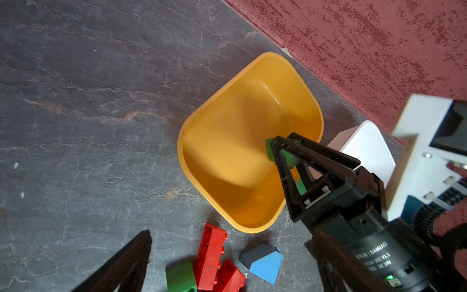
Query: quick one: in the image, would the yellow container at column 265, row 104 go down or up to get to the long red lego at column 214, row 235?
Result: down
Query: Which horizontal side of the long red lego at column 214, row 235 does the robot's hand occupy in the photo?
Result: right
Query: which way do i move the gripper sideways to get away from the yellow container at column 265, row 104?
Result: left
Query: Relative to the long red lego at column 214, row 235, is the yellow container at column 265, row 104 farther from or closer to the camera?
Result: farther
